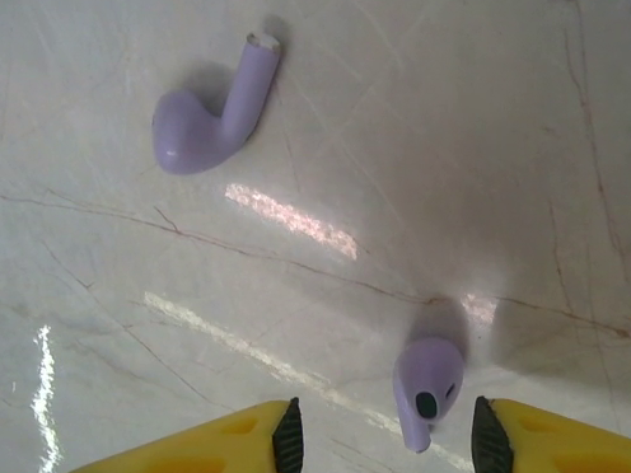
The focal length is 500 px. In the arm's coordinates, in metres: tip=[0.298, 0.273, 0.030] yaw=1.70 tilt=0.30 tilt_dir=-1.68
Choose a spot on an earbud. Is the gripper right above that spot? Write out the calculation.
Earbud: pixel (425, 394)
Spot straight below the gripper: (395, 401)
Offset right in the image ≈ 0.007 m
Offset up in the image ≈ 0.005 m
Image right, in the arm's axes = (cos(yaw), sin(yaw)) = (cos(1.70), sin(1.70)) = (-0.129, 0.992)
Image up, in the arm's axes = (-sin(yaw), cos(yaw)) = (-0.992, -0.129)
Move = offset right * image right + offset up * image up = 0.007 * (-0.129, 0.992) + 0.005 * (-0.992, -0.129) = (-0.006, 0.006) m
Target = tip + move = (0.298, 0.273) + (-0.006, 0.006) = (0.292, 0.279) m
Distance to move = sqrt((-0.006)^2 + 0.006^2) = 0.008 m
Lined up (within 0.02 m)? 0.008 < 0.02, so yes
